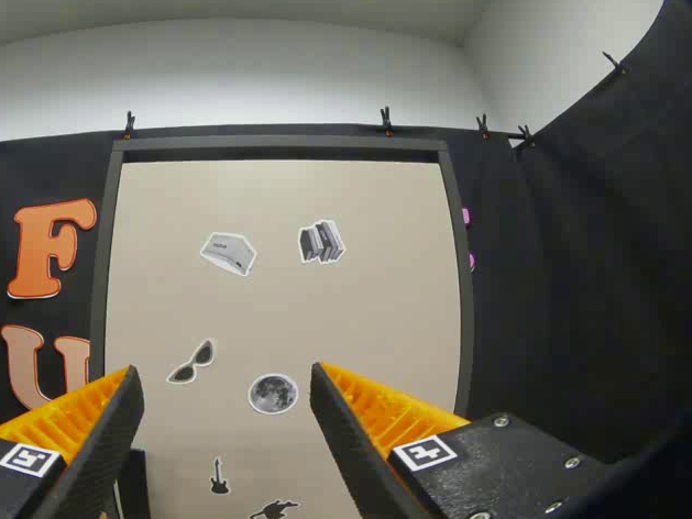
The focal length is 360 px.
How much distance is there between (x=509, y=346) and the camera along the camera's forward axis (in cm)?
89.6

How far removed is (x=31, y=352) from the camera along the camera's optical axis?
0.654m

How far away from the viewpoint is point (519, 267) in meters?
0.932

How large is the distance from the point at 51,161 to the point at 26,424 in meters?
1.112

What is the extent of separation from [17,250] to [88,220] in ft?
0.838

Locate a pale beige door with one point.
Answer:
(284,305)

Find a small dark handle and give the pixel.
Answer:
(134,486)

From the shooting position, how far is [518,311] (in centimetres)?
90.7

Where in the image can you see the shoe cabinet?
(229, 253)

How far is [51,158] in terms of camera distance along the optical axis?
768mm

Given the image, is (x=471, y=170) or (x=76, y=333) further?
(x=471, y=170)

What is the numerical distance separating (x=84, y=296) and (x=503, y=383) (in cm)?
114.5

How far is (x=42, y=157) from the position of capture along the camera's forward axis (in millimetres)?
760

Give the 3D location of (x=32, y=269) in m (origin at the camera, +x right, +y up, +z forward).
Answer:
(-0.806, -0.060, 0.686)

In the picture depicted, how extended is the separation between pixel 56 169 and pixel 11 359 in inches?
26.24

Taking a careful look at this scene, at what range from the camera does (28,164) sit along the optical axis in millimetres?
741

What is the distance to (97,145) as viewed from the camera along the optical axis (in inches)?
32.37

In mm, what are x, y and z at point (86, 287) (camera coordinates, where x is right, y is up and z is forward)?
(-639, -101, 735)

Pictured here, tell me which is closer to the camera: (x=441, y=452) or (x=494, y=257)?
(x=441, y=452)
